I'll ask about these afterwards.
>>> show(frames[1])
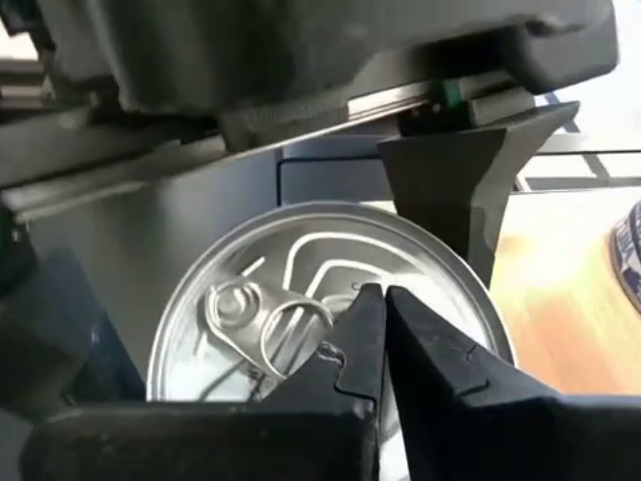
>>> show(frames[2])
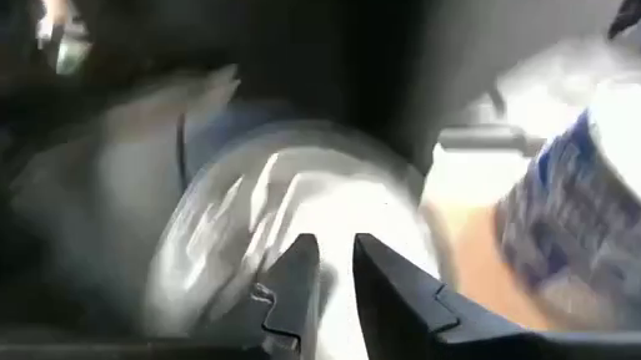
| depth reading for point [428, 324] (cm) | 6 |
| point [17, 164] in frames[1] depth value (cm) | 9 |
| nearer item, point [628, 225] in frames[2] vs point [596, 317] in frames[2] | point [628, 225] in frames[2] |
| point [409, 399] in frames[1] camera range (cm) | 8 |
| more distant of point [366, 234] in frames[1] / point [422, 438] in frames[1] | point [366, 234] in frames[1] |
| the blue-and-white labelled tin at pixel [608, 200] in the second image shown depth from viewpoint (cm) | 14 |
